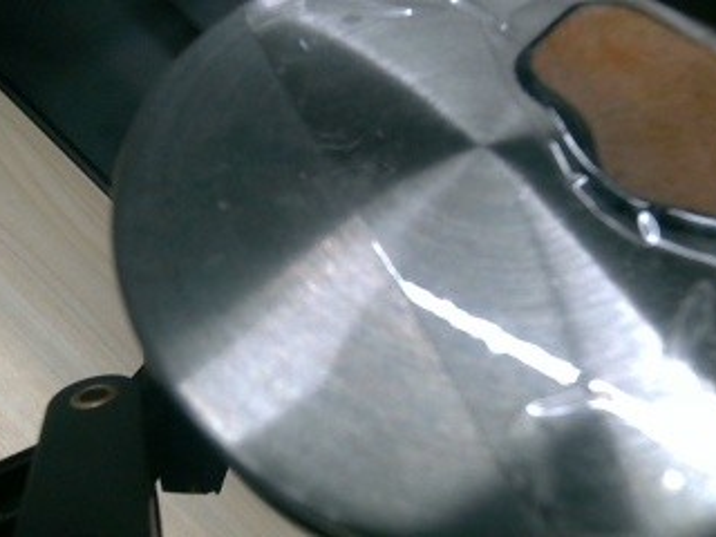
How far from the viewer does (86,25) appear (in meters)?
0.270

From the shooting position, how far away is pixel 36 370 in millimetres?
246

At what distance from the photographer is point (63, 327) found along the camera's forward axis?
0.831 ft

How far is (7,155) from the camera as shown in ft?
0.888

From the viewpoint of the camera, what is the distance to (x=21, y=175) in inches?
10.60

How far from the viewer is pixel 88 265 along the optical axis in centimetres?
26.3

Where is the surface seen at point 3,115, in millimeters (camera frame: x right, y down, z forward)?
(-202, -87, 275)

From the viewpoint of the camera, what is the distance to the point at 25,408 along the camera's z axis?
24.1 centimetres

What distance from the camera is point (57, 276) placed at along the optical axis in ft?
0.851

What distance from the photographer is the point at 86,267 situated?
0.862 ft
